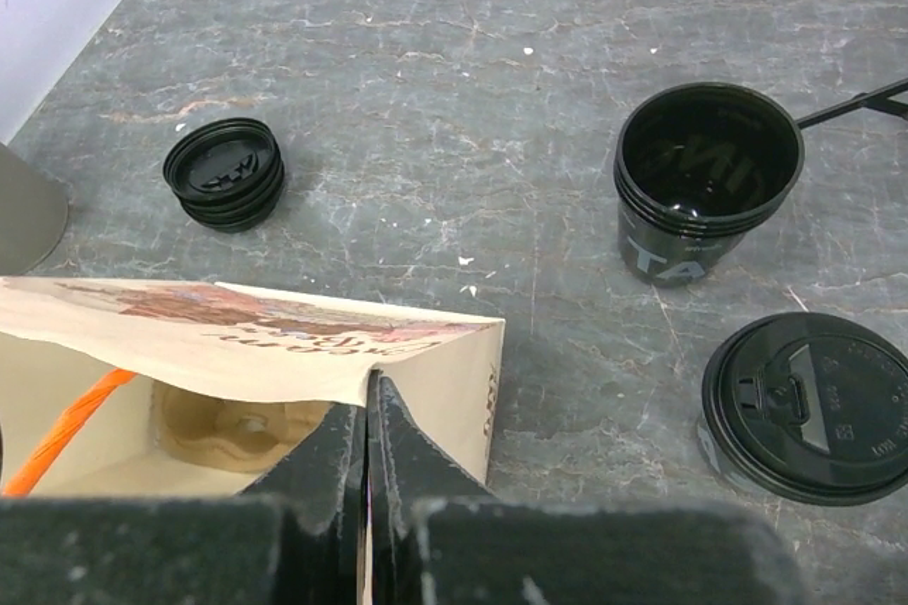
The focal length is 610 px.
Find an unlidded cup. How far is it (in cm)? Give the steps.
Pixel: (708, 153)
Edge pixels: (636, 109), (745, 231)
Size in pixels = √((745 - 636)² + (231 - 109)²) = 164 px
Real size ≈ 8.9 cm
Depth = focal length × real size / size in pixels = 610 × 8.9 / 164 = 33.1 cm
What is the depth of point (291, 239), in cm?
49.8
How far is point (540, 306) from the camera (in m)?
0.425
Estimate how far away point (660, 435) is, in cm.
37.5
